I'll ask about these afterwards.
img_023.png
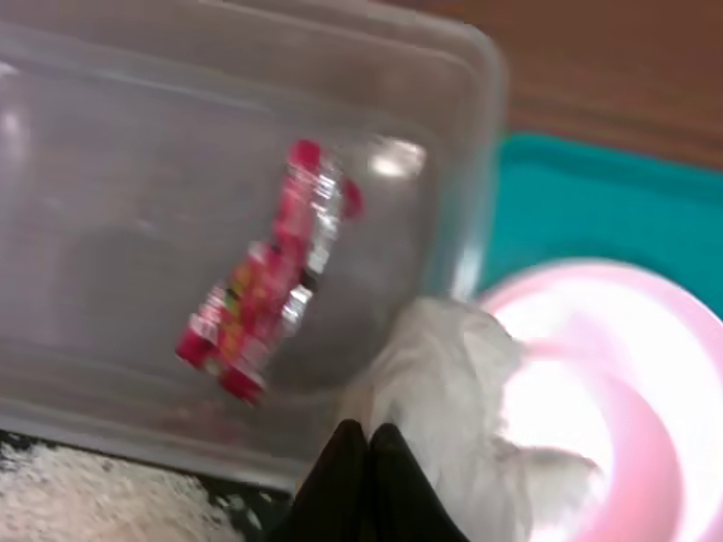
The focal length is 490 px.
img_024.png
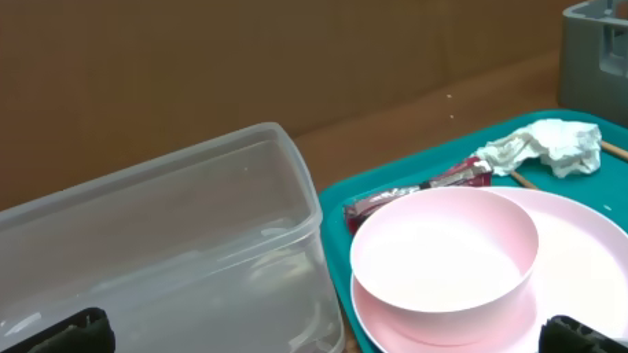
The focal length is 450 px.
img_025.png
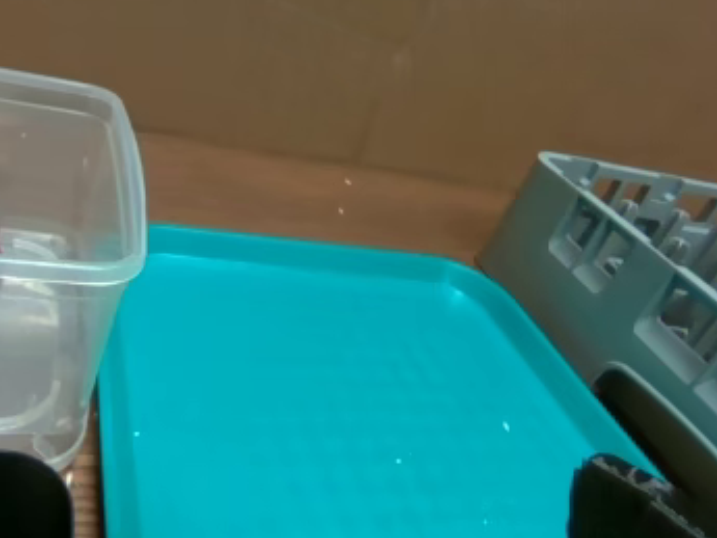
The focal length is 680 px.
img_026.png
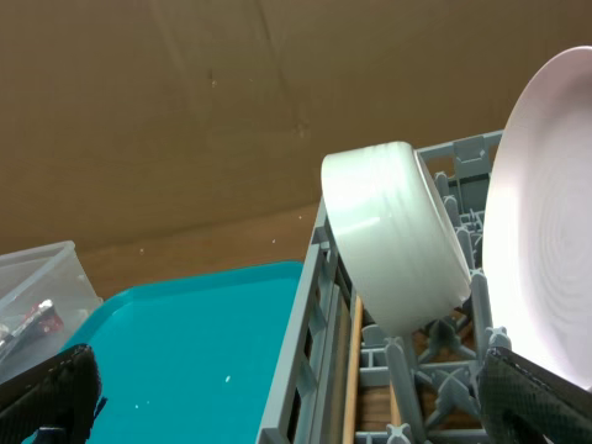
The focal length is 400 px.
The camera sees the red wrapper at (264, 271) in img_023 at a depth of 24 cm.
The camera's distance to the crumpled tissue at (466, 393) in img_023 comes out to 10 cm.
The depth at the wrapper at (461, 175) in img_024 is 38 cm.
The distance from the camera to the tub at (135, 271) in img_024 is 43 cm.
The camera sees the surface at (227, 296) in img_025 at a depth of 42 cm.
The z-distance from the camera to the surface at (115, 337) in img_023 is 28 cm.
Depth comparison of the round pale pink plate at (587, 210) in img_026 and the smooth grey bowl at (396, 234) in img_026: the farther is the round pale pink plate.
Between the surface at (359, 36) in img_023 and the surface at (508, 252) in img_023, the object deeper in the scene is the surface at (508, 252) in img_023.
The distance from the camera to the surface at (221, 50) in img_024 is 56 cm.
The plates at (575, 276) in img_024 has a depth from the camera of 28 cm.
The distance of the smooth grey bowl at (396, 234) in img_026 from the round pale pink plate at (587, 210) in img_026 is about 12 cm.
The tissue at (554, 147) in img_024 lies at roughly 38 cm from the camera.
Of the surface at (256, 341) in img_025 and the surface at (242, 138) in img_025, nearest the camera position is the surface at (256, 341) in img_025.
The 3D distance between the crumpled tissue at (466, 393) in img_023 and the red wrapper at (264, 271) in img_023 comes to 16 cm.
